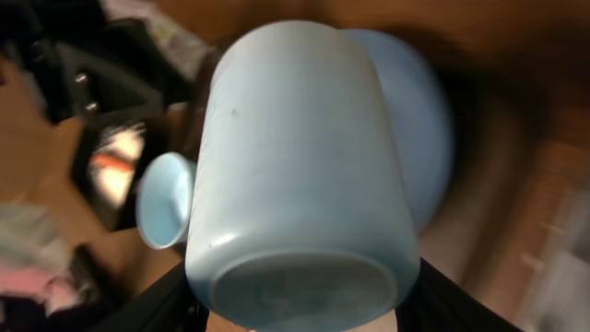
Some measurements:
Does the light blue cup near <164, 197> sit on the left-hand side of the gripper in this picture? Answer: Yes
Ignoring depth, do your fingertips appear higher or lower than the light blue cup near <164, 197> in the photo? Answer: Lower
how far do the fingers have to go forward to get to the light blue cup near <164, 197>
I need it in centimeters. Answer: 29.7 cm
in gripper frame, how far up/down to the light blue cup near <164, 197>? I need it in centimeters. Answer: Down: 15.0 cm
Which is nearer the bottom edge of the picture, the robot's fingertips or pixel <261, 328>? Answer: Pixel <261, 328>
